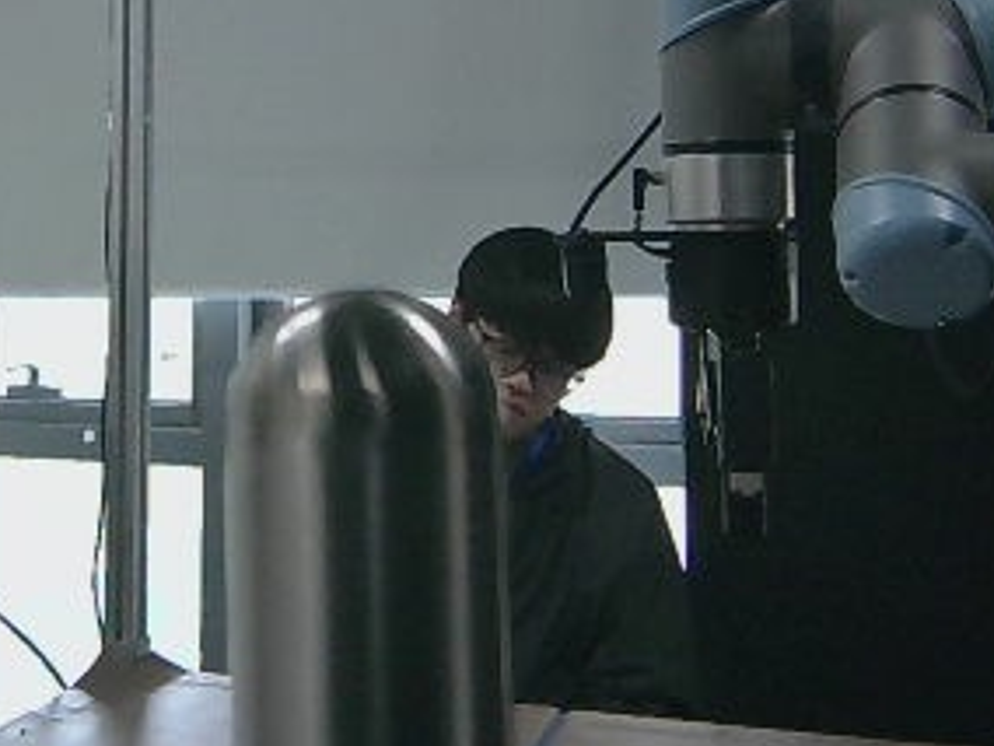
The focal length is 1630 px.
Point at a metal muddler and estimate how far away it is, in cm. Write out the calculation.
Position in the image: (369, 453)
Edge pixels: (234, 641), (503, 631)
Apparent span = √((503 − 234)² + (641 − 631)²) = 269 px
Real span ≈ 2.1 cm
Depth = focal length × real span ÷ apparent span = 1630 × 2.1 ÷ 269 = 12.7 cm
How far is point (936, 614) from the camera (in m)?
2.067
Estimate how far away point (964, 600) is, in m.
2.058
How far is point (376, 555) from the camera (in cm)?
12.1
